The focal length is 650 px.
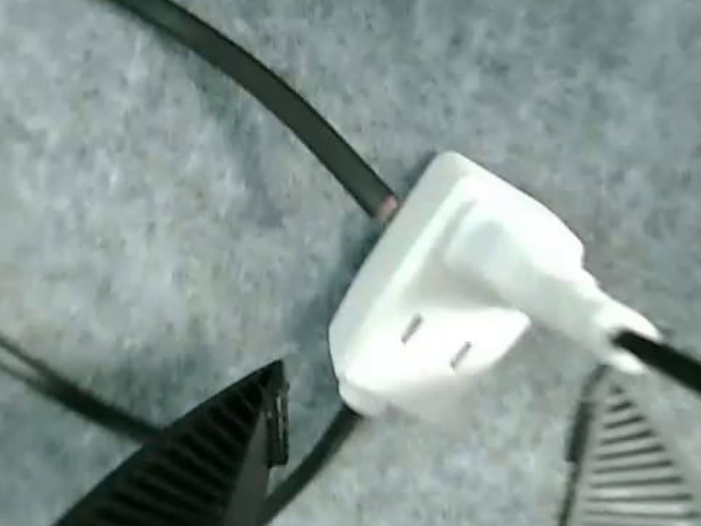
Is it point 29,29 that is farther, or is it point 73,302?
point 73,302

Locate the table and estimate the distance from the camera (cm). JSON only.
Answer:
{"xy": [50, 224], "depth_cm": 13.6}

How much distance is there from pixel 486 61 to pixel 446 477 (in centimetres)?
10.3

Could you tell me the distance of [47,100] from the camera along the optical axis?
0.126 m

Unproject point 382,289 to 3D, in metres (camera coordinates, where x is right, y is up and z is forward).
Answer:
(0.007, -0.006, 0.138)

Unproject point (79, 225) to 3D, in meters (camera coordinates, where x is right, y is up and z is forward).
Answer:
(-0.057, 0.008, 0.136)

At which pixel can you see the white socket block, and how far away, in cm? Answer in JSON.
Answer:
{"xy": [441, 298], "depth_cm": 13.7}

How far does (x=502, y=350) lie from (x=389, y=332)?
2.5 centimetres

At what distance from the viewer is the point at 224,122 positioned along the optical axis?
0.130 meters

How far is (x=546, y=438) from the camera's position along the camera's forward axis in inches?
6.60

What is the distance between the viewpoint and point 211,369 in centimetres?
15.3

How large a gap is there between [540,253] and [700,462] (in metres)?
0.097

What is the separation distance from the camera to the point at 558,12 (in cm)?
12.7

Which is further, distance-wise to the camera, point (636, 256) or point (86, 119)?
point (636, 256)

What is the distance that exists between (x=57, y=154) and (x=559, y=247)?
0.099m

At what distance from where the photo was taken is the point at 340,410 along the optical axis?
0.160 meters

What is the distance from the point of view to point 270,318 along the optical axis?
14.9 cm

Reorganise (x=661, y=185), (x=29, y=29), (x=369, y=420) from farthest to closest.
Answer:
(x=369, y=420)
(x=661, y=185)
(x=29, y=29)

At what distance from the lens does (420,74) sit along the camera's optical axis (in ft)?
0.425
